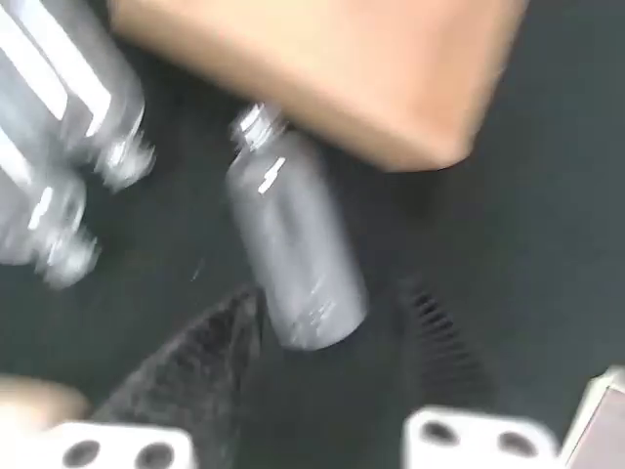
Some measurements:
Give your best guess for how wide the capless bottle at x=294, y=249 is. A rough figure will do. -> The real width of the capless bottle at x=294, y=249 is roughly 5 cm.
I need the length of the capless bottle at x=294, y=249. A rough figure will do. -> The maximum extent of the capless bottle at x=294, y=249 is roughly 12 cm.
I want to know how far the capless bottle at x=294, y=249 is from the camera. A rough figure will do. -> From where the picture was taken, the capless bottle at x=294, y=249 is about 22 cm away.
